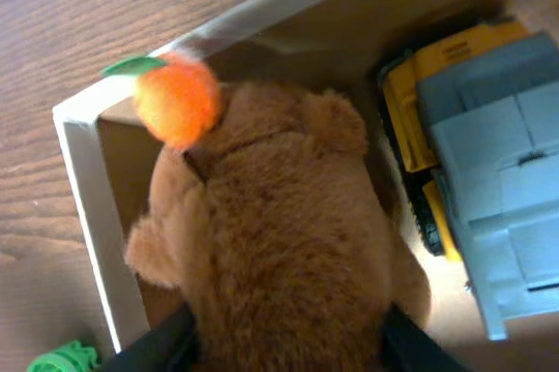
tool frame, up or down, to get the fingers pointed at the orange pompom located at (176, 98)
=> In the gripper's own frame, the vertical direction toward the orange pompom located at (176, 98) is up.
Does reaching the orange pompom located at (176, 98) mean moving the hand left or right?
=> I'd say left.
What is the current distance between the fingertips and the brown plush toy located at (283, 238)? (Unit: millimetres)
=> The fingertips are 31 mm from the brown plush toy located at (283, 238).
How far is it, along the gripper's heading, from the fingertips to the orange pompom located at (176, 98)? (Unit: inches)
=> Roughly 0.5 in ahead of the tips.
